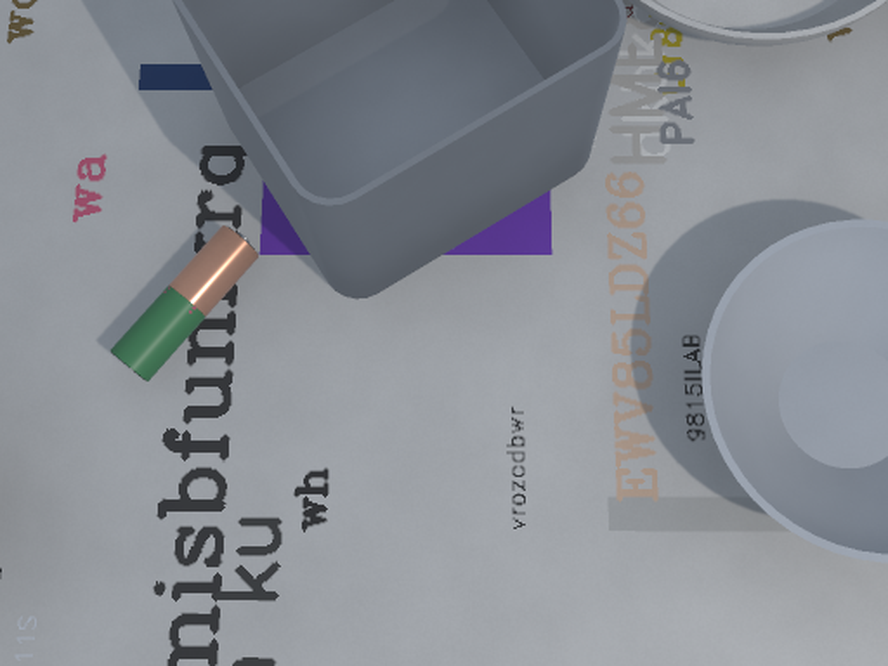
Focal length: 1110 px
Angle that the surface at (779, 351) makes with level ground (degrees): 41°
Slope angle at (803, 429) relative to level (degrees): 0°
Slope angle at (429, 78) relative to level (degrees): 0°
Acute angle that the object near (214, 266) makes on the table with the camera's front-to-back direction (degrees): 41°
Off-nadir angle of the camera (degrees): 15°
